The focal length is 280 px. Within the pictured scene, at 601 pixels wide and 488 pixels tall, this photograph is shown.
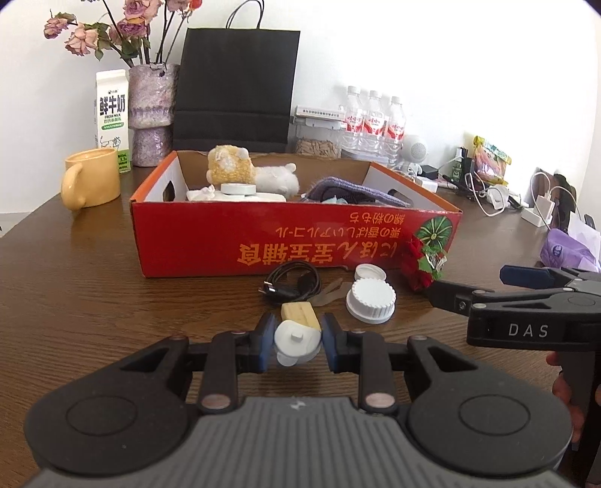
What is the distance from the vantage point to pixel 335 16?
526mm

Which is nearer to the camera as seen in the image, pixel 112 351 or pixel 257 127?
pixel 112 351

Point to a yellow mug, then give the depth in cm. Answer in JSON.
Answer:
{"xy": [90, 180], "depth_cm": 31.9}

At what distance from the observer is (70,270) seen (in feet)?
0.683

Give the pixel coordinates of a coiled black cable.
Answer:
[291, 283]

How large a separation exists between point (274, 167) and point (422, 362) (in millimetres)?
348

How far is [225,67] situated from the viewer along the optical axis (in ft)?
1.585

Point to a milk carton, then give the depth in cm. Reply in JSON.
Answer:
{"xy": [113, 113], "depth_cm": 43.2}

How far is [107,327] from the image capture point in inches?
6.47

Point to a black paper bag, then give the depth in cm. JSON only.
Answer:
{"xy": [237, 90], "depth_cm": 51.1}

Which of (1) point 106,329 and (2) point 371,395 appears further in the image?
(1) point 106,329

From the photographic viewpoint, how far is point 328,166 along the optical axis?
44.2 centimetres

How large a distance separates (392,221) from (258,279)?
0.133m

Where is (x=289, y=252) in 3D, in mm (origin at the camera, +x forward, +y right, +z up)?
(240, -8, -1)

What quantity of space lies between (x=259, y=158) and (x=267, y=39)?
12.19 inches

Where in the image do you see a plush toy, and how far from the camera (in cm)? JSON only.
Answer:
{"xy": [240, 169], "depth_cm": 31.9}

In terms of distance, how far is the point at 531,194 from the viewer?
88.9cm

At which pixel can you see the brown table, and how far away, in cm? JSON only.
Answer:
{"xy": [94, 293], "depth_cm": 19.1}

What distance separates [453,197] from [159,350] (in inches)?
29.40

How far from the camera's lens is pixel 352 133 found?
64.7 centimetres

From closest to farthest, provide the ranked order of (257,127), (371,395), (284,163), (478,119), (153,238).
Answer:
(371,395)
(153,238)
(284,163)
(257,127)
(478,119)

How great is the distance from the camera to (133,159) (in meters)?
0.550

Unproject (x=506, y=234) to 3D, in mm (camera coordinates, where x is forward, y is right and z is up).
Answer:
(464, 427, 33)
